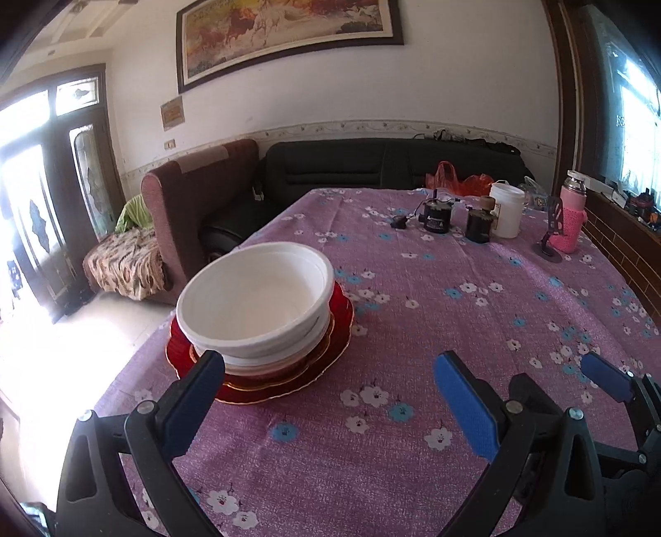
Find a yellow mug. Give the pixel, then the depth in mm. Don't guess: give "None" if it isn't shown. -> None
Looking at this photo, would you say the white bowl at (256, 297) is nearer to the camera than the spot at (509, 97)? True or false? Don't guess: give "None" if it isn't shown. -> True.
Report the point-to-point distance between the spot at (367, 357) and the red scalloped plate at (330, 355). Don't guess: give "None" if it isn't shown. -> 61 mm.
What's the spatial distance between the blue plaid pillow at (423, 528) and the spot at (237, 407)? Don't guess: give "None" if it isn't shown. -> None
